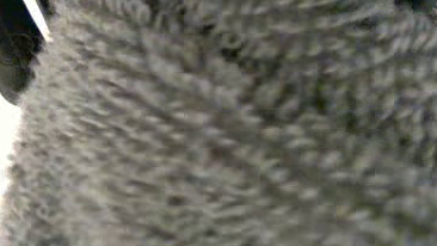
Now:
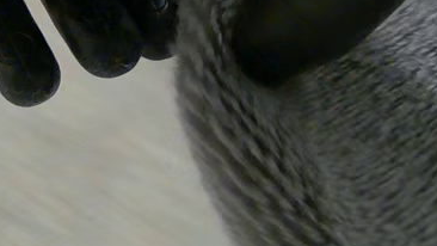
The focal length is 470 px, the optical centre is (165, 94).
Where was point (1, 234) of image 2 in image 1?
out of view
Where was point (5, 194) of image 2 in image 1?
out of view
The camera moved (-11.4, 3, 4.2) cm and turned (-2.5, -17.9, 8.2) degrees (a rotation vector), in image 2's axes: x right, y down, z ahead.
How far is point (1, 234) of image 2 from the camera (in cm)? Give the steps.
In image 1: out of view, so can't triangulate
Depth by eye ≈ 47.5 cm
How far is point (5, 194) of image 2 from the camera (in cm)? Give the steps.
In image 1: out of view, so can't triangulate
Depth by eye ≈ 48.0 cm
